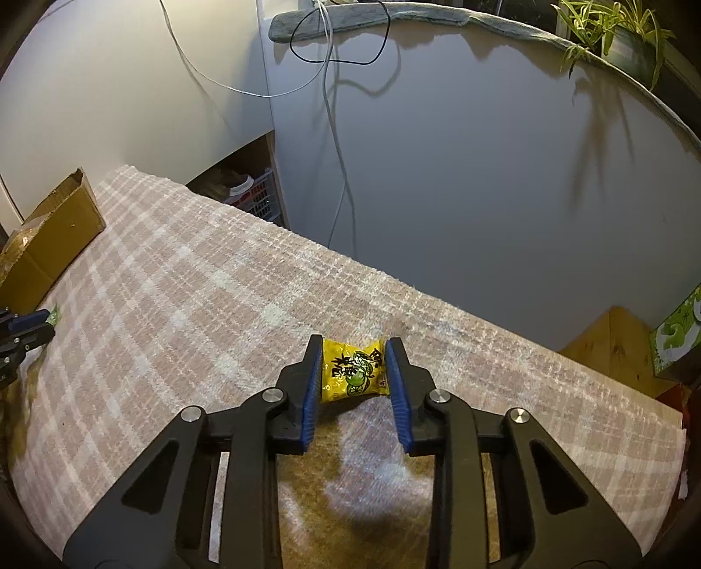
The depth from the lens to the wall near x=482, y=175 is 16.8 in.
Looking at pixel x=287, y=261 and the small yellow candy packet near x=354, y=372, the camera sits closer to the small yellow candy packet near x=354, y=372.
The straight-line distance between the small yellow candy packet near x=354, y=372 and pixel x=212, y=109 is 23.6 in.
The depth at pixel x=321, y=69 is 17.1 in.
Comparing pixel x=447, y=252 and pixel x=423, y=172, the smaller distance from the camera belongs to pixel x=423, y=172.
